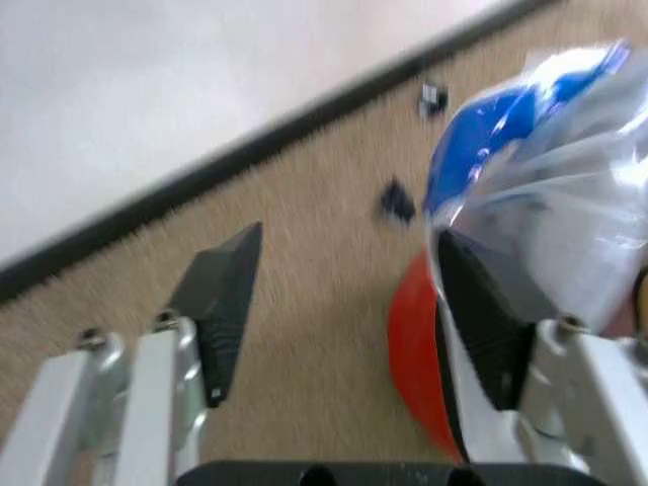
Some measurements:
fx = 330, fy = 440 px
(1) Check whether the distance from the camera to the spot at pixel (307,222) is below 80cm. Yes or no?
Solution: yes
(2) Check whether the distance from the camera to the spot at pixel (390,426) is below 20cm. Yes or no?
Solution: no
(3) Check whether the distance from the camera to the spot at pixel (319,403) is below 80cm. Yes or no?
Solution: yes
